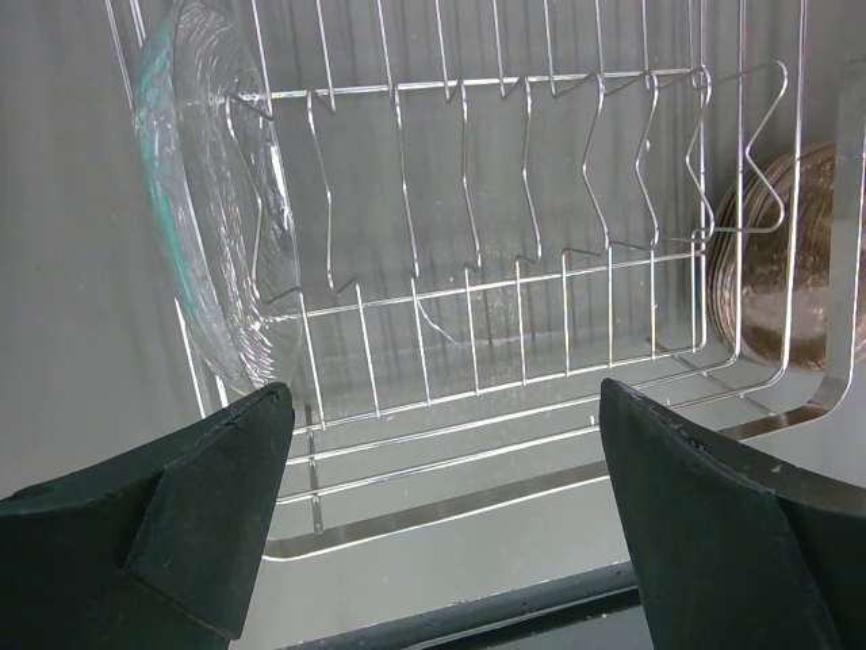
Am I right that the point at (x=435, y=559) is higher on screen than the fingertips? no
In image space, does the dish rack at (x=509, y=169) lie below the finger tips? no
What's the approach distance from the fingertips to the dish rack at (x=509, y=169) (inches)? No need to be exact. 8
